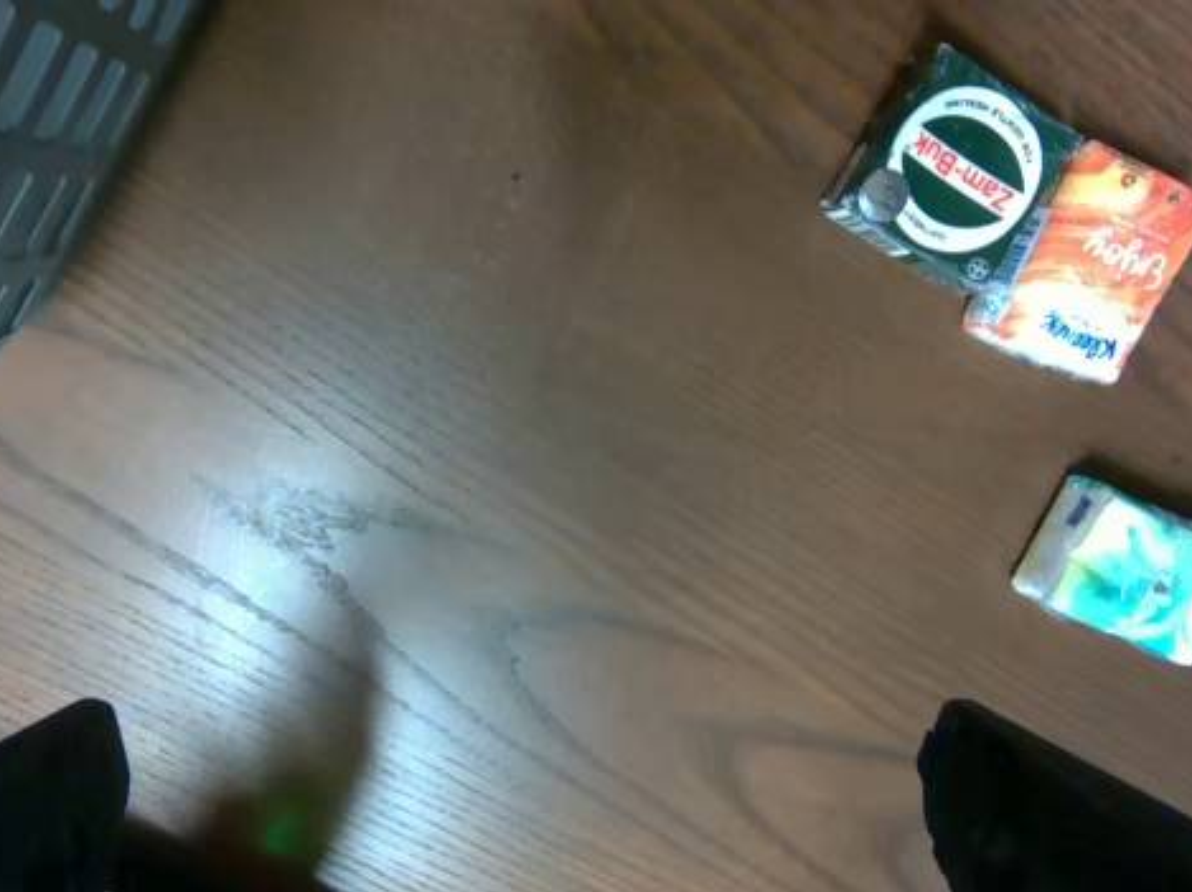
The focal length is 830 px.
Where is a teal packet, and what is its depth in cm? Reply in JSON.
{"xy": [1129, 570], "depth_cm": 31.8}
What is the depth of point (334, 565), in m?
0.338
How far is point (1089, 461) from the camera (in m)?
0.339
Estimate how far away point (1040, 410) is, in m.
0.333
